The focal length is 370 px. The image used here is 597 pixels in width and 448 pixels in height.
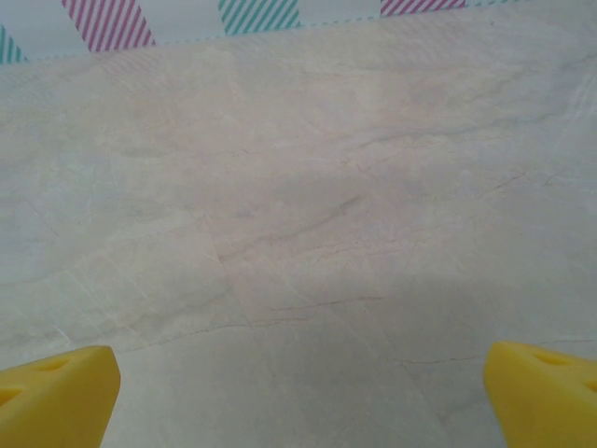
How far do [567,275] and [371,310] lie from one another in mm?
99

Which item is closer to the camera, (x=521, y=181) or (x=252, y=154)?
(x=521, y=181)

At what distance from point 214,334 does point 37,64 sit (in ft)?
1.403

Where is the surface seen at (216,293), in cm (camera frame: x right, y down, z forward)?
(-4.3, 3.8, 20.4)

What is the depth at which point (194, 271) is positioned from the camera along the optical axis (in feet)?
0.707

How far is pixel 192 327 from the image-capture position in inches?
7.63

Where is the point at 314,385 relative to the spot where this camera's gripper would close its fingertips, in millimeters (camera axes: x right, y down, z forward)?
(8, 38, 75)

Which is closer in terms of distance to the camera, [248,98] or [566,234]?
[566,234]

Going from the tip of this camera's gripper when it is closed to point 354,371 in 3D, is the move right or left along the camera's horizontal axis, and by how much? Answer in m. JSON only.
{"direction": "right", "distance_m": 0.026}

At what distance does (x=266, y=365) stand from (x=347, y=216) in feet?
0.324

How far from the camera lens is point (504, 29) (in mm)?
329

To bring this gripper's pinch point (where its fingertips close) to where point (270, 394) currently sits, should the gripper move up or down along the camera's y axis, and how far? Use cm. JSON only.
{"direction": "down", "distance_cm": 4.3}

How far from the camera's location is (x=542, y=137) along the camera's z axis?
241mm

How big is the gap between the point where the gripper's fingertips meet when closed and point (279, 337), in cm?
9.4

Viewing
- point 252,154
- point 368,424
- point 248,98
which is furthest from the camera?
point 248,98

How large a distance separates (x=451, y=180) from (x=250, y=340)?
0.155 m

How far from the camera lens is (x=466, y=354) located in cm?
16.6

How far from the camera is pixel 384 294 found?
18.9 centimetres

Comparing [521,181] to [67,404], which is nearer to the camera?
[67,404]

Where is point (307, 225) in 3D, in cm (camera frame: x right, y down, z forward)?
(0.8, 0.0, 22.4)

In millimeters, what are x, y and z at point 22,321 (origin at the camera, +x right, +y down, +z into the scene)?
(-158, 56, 211)

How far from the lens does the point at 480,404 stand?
0.502 ft

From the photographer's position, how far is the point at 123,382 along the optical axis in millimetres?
181

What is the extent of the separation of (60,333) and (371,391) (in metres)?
0.171

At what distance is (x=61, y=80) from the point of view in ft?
1.285

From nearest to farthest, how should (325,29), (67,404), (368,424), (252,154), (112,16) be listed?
(67,404)
(368,424)
(252,154)
(325,29)
(112,16)

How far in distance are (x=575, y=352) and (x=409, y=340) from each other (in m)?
0.070
